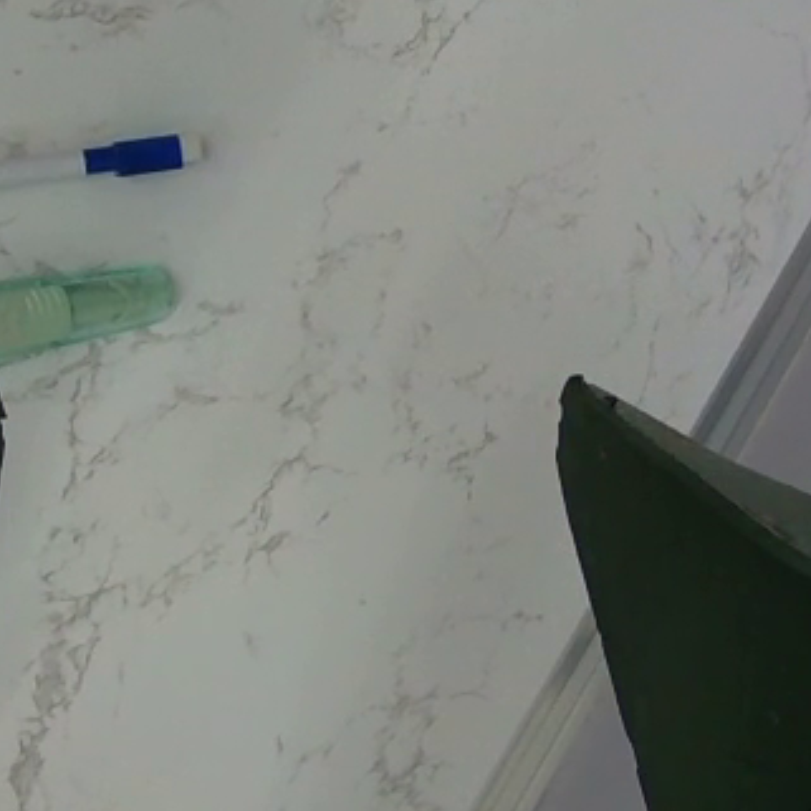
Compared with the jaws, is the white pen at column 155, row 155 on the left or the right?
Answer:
left
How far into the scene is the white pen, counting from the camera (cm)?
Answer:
34.0 centimetres
